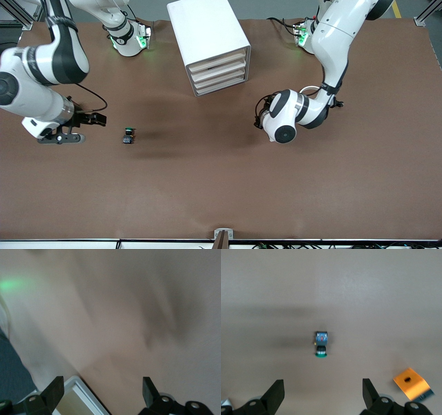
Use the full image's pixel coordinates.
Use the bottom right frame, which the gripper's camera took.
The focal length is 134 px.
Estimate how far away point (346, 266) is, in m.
0.372
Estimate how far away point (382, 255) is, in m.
0.368
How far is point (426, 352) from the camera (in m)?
0.446
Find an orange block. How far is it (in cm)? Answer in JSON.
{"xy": [411, 384], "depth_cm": 40.8}
